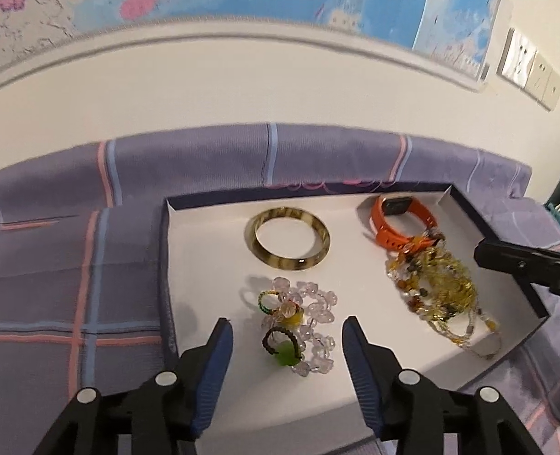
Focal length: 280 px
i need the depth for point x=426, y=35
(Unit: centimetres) 23.5 cm, roughly.
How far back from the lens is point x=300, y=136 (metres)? I'd estimate 0.284 m.
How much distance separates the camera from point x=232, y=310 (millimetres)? It's about 171 mm away.
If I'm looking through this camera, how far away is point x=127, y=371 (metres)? Somewhere near 0.131 m.
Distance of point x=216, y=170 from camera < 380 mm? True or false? True.
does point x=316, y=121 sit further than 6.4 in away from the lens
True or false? True.
